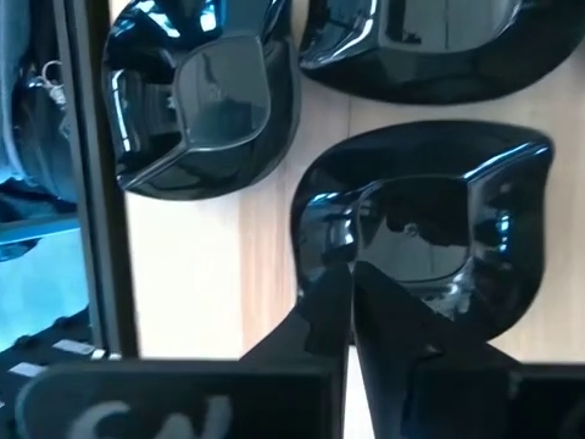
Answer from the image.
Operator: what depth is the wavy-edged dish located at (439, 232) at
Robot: 13.5 centimetres
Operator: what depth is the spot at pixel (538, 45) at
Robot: 11.6 centimetres
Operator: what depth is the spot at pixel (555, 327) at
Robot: 14.6 centimetres
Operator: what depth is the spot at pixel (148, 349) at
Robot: 22.6 centimetres
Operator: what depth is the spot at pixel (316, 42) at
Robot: 13.5 centimetres
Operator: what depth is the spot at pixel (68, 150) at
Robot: 42.2 centimetres
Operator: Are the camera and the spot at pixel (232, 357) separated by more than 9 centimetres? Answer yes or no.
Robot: Yes
